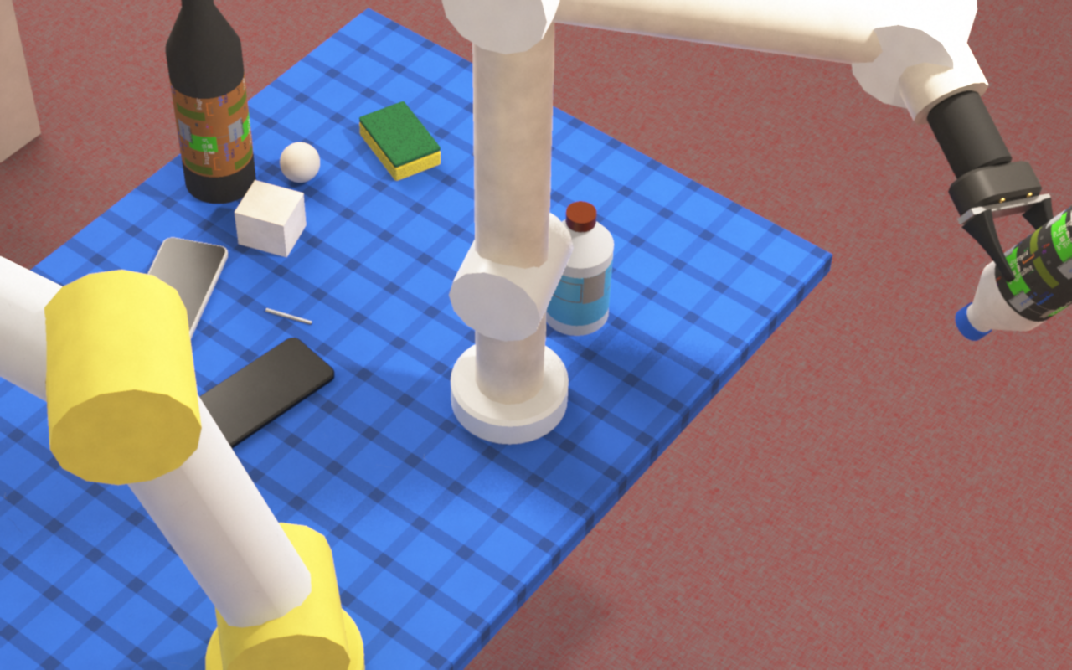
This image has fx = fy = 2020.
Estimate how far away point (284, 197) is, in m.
2.096
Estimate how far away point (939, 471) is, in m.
2.902
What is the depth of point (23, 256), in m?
3.137
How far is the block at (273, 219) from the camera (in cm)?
213.7
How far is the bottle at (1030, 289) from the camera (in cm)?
160.6
